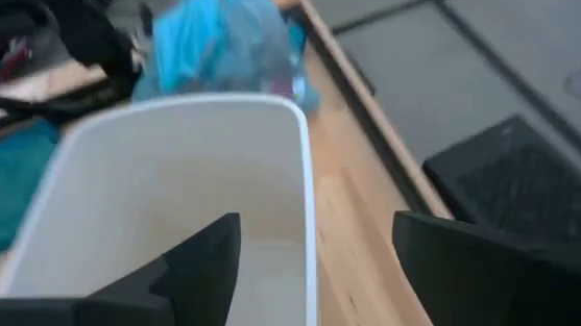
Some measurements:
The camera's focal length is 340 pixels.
1. Please report the distance between the lens and the point at (432, 25). (Unit: millimeters)
1765 mm
2. Checking: how far is the point at (38, 124) from the point at (234, 199), in millimeters?
545 mm
3. Give me the range from the camera to the point at (523, 92). (Unit: millimeters)
1496 mm
